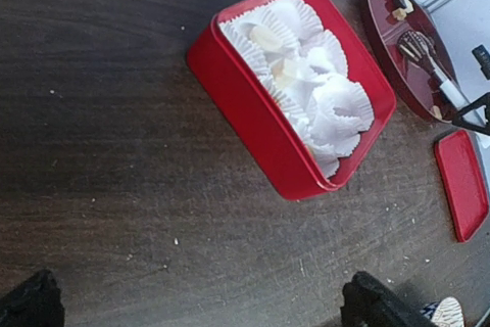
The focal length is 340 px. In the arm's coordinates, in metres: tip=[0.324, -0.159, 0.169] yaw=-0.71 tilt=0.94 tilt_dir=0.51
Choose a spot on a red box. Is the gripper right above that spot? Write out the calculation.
Red box: pixel (218, 66)
Where the gripper would land: (107, 276)
Offset right in the image: about 0.071 m
Offset up in the image: about 0.170 m
Image right, in the arm's axes = (cos(yaw), sin(yaw)) = (cos(-0.71), sin(-0.71)) = (0.758, -0.652)
Image up, in the arm's axes = (-sin(yaw), cos(yaw)) = (0.652, 0.758)
Move = offset right * image right + offset up * image up = 0.071 * (0.758, -0.652) + 0.170 * (0.652, 0.758) = (0.165, 0.083) m
Target = tip + move = (0.324, -0.159) + (0.165, 0.083) = (0.489, -0.076) m
Distance to move = sqrt(0.165^2 + 0.083^2) = 0.185 m
Lined up (within 0.02 m)? 0.185 >= 0.02, so no
